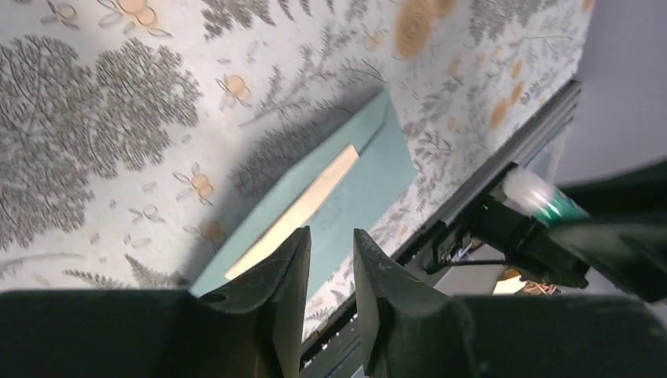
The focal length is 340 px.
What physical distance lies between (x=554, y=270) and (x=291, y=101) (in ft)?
1.242

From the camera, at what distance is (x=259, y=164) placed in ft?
0.738

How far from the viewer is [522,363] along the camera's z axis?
0.029 m

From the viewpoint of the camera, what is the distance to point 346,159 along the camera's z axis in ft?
0.911

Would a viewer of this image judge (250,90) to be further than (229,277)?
No

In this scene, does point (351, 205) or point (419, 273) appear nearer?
point (351, 205)

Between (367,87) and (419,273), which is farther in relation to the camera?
(419,273)

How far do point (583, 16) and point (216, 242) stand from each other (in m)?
0.564

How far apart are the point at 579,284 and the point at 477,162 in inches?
7.30

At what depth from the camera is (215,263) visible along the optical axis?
233mm

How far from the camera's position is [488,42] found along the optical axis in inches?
13.42

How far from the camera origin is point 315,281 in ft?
1.062

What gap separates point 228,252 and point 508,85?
0.376m

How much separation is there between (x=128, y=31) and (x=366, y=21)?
0.148 meters

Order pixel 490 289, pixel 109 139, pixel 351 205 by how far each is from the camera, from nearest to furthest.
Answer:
pixel 109 139 < pixel 351 205 < pixel 490 289

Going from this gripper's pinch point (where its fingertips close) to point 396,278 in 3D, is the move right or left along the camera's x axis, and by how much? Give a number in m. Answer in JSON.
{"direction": "right", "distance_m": 0.018}

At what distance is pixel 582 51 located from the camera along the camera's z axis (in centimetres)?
55.6

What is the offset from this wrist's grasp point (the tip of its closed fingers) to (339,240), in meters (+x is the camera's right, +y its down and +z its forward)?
(0.006, 0.027, 0.172)

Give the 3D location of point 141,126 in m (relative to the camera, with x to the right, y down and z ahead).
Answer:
(-0.098, -0.033, 0.169)

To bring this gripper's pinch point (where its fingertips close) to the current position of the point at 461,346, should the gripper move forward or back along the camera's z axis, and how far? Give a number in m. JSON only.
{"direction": "back", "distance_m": 0.117}

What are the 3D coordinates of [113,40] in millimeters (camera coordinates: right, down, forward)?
(-97, -67, 147)

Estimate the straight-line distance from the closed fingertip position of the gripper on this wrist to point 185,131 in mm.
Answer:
101

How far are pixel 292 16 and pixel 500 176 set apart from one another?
1.373ft

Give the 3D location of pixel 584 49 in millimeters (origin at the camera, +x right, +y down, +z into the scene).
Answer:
(412, -236, 552)

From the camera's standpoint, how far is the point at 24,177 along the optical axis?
0.484 feet

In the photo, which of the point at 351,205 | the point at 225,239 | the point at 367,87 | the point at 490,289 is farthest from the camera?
the point at 490,289

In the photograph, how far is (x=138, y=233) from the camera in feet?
0.630
